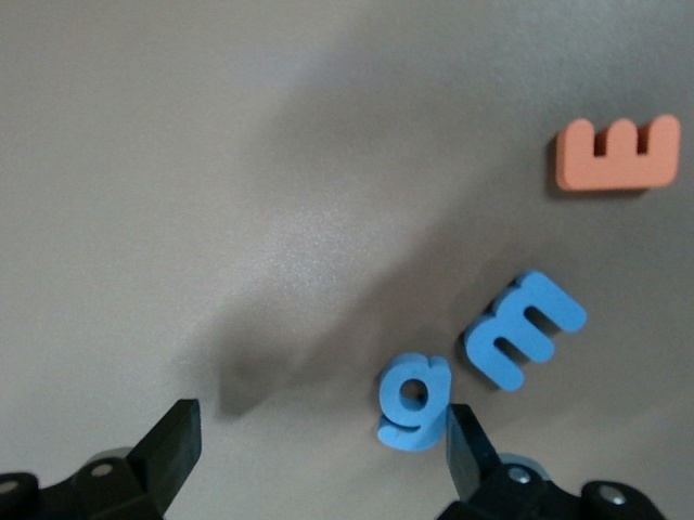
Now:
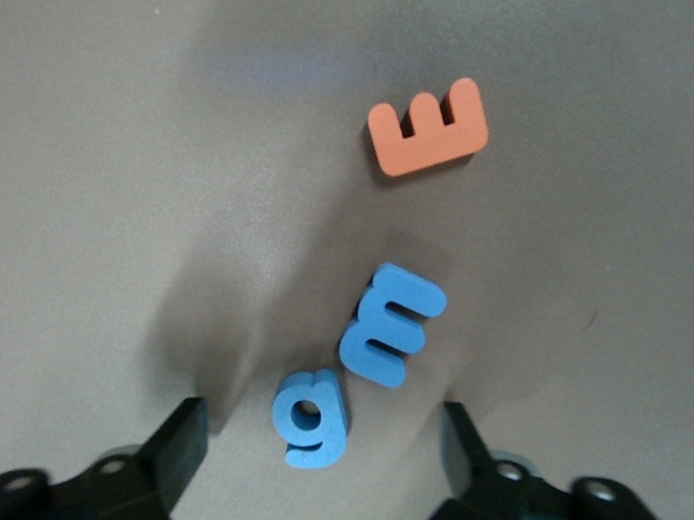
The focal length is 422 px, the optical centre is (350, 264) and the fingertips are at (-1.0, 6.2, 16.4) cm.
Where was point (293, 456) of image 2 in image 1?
[387, 433]
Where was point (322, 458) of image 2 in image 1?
[415, 442]
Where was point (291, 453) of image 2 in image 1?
[386, 429]
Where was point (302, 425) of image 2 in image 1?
[406, 404]
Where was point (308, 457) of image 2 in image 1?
[401, 437]
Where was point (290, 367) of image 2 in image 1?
[407, 345]
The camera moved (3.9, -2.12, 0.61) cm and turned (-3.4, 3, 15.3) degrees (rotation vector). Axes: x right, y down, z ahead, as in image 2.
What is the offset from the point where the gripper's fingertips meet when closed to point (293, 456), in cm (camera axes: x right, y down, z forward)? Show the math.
Match in image 1: (387, 433)
Lens distortion: small
Corrected for the turn = (387, 433) rotated by (3.4, -3, -15.3) degrees = (403, 392)
Parallax in x = 403 - 293 = 110 px
Pixels from centre = 403 - 350 = 53 px
Depth = (focal length * move right - pixels from centre * move ahead) / parallax = (422 * 3.9 - 53 * 0.61) / 110 = (1645.8 - 32.33) / 110 = 1613.47 / 110 = 14.7 cm
Right of the camera = (x - centre x) * depth / focal length = (293 - 350) * 14.7 / 422 = -2.0 cm
Down from the camera = (y - centre y) * depth / focal length = (456 - 264) * 14.7 / 422 = 6.7 cm
From the fingertips = (right, down, depth) - fingertips = (-2.0, 6.7, 14.7) - (-1.0, 6.2, 16.4) = (-1.0, 0.5, -1.7) cm
Is that point where the fingertips would close? yes
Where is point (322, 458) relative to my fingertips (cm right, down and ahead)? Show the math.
Match in image 1: (415, 442)
Lens distortion: small
Corrected for the turn = (415, 442) rotated by (3.4, -3, -15.3) degrees = (432, 392)
Parallax in x = 432 - 322 = 110 px
Pixels from centre = 432 - 350 = 82 px
Depth = (focal length * move right - pixels from centre * move ahead) / parallax = (422 * 3.9 - 82 * 0.61) / 110 = (1645.8 - 50.02) / 110 = 1595.78 / 110 = 14.5 cm
Right of the camera = (x - centre x) * depth / focal length = (322 - 350) * 14.5 / 422 = -1.0 cm
Down from the camera = (y - centre y) * depth / focal length = (458 - 264) * 14.5 / 422 = 6.7 cm
From the fingertips = (right, down, depth) - fingertips = (-1.0, 6.7, 14.5) - (-1.0, 6.2, 16.4) = (0.0, 0.5, -1.9) cm
Is that point where the fingertips would close? yes
